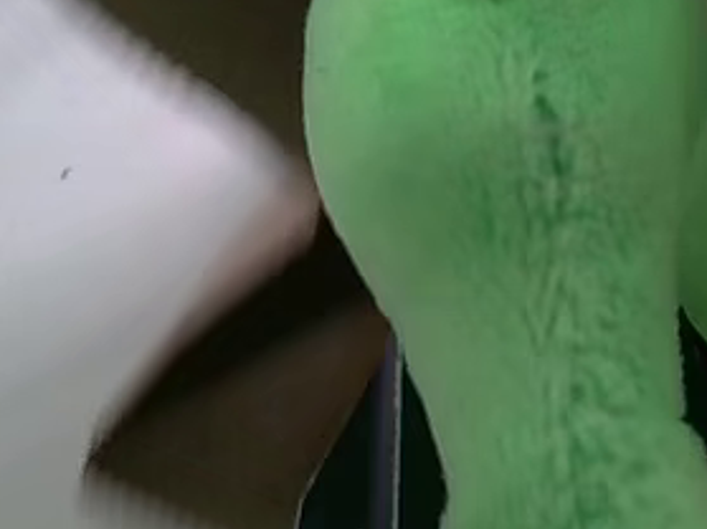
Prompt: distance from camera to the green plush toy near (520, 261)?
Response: It's roughly 6.4 centimeters from the lens.

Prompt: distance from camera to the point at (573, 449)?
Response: It's roughly 6.0 centimeters from the lens.

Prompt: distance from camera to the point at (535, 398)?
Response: It's roughly 6.1 centimeters from the lens.

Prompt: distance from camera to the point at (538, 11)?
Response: It's roughly 7.0 centimeters from the lens.

